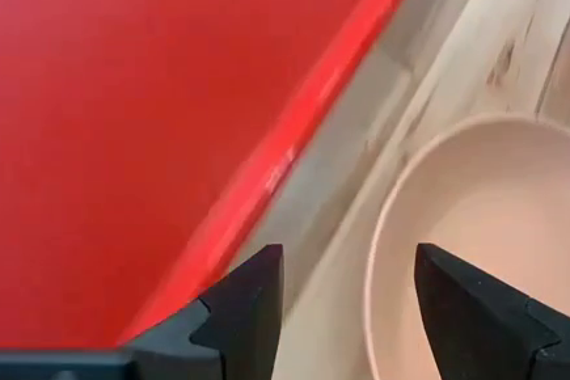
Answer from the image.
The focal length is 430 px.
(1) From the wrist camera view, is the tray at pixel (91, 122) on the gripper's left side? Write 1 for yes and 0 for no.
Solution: 1
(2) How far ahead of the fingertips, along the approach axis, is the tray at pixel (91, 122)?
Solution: In the pointing direction, the distance still to close between the jaws and the tray at pixel (91, 122) is 12.9 cm.
